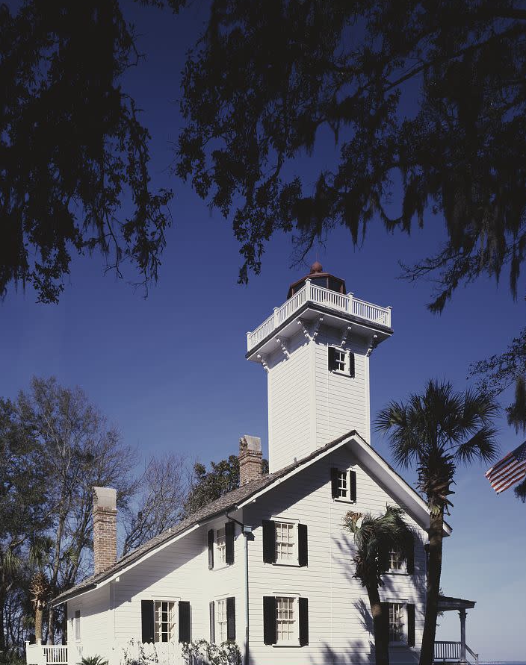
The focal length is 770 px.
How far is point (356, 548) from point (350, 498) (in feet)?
5.35

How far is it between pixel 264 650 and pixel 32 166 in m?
19.3

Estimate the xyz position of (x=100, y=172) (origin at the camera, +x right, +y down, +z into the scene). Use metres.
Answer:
(-1.30, -1.28, 6.18)

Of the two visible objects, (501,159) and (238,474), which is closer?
(501,159)

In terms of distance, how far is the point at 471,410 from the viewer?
21.5m

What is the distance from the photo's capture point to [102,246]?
6.20 metres

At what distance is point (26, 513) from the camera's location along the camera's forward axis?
3562 cm

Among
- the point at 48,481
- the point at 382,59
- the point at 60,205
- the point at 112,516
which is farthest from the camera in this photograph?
the point at 48,481

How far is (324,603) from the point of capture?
23.6m

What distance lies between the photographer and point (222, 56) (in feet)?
22.5

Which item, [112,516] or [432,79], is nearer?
[432,79]

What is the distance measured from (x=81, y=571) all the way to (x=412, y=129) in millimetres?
34524

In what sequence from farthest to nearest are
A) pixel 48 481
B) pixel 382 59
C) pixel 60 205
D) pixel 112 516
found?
pixel 48 481
pixel 112 516
pixel 382 59
pixel 60 205

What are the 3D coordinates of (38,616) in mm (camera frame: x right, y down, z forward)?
(-8644, 10962, 29436)

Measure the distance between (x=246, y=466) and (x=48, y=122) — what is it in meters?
23.2

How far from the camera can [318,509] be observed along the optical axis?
2426 cm

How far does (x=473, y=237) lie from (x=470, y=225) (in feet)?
1.00

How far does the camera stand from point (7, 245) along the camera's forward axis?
18.7 feet

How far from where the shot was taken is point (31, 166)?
5709 millimetres

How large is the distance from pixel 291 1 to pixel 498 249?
10.4ft

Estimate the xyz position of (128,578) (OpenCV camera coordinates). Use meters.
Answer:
(-3.99, 7.31, 22.74)

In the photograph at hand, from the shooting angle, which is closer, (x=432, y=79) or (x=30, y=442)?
(x=432, y=79)

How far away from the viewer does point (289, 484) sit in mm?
23840
